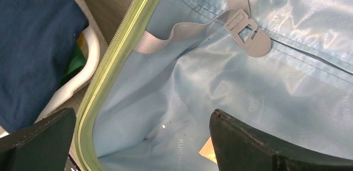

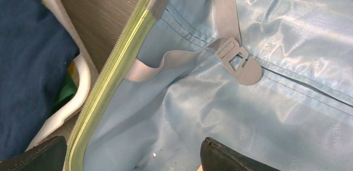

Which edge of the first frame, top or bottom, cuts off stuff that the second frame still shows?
top
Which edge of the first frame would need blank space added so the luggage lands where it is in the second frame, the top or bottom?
top
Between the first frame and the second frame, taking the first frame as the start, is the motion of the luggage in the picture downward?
yes
